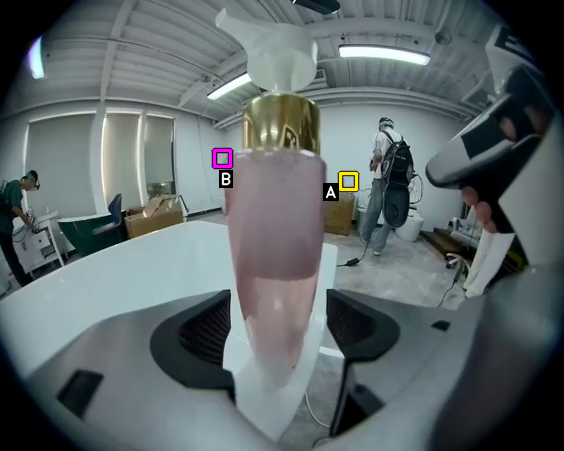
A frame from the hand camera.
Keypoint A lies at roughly 2.61 metres from the camera.
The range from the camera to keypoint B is 3.82 metres.
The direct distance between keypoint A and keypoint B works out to 3.76 metres.
